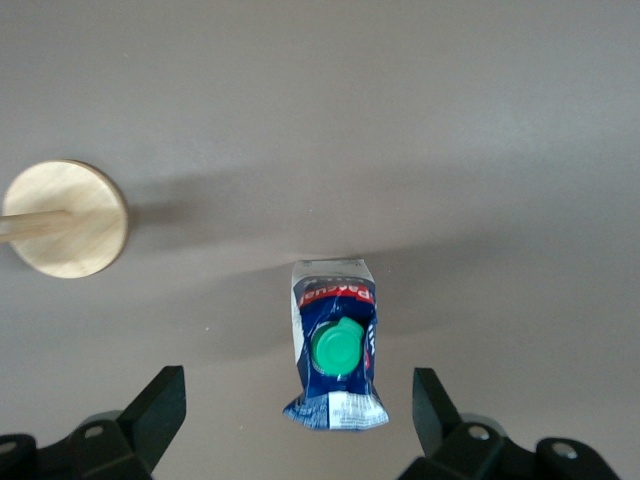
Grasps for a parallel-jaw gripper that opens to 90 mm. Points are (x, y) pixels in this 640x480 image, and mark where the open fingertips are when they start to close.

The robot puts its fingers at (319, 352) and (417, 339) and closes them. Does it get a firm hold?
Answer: No

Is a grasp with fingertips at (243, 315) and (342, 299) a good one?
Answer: No

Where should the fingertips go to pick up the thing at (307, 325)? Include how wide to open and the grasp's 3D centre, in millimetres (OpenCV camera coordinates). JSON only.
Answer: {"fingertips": [[281, 350], [390, 344]], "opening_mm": 75, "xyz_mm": [9, 70, 263]}

